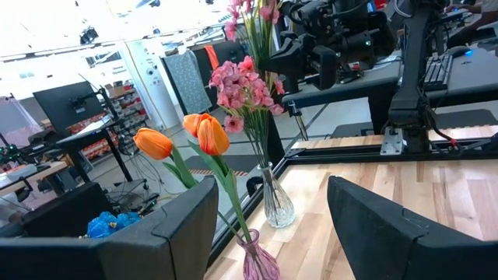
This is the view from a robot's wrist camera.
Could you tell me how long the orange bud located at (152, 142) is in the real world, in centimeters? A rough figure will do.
about 5 centimeters

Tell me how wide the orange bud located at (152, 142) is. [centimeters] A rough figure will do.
about 3 centimeters

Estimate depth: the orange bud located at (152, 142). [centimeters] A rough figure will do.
about 30 centimeters

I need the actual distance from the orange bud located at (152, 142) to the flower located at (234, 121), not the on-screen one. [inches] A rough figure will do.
about 6 inches

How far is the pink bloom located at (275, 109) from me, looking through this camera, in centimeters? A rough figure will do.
about 42 centimeters

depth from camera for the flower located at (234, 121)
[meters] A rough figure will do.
about 0.42 meters

